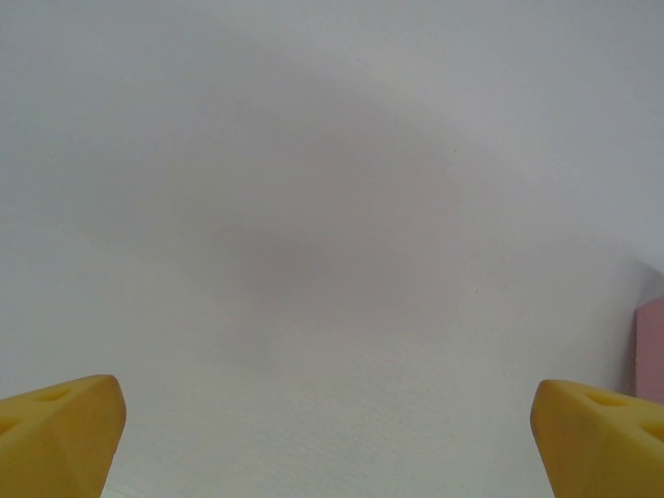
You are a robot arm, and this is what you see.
Which object lies further away from the lens, pixel x=375, y=30 or the paper box at x=653, y=348?
Answer:
pixel x=375, y=30
Which object lies further away from the lens, pixel x=334, y=22 or pixel x=40, y=265?
Answer:
pixel x=334, y=22
Which object lies further away from the lens, pixel x=636, y=211 or pixel x=196, y=81?
Answer:
pixel x=636, y=211
